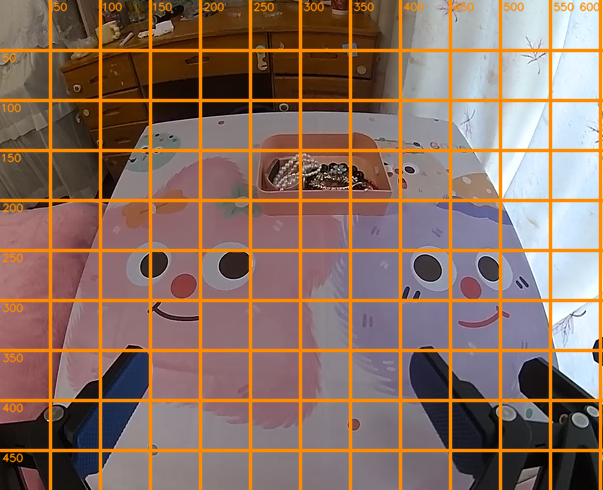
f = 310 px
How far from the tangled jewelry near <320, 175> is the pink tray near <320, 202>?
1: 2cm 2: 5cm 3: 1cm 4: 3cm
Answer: 2
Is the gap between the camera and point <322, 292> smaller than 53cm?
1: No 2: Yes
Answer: 2
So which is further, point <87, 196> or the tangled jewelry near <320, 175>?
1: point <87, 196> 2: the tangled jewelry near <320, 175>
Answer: 1
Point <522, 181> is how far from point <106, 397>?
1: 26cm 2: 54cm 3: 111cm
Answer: 2
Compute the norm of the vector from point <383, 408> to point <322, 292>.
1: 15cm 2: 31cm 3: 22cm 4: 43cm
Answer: 1
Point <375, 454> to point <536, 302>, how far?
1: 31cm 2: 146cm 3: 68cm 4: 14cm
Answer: 1
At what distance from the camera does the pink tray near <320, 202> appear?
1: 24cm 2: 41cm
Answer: 2
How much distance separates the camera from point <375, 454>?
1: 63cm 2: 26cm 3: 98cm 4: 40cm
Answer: 2
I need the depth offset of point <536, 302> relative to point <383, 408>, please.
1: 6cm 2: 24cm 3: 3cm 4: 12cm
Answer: 1
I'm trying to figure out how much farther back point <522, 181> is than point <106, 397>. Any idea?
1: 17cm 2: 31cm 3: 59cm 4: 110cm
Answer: 2
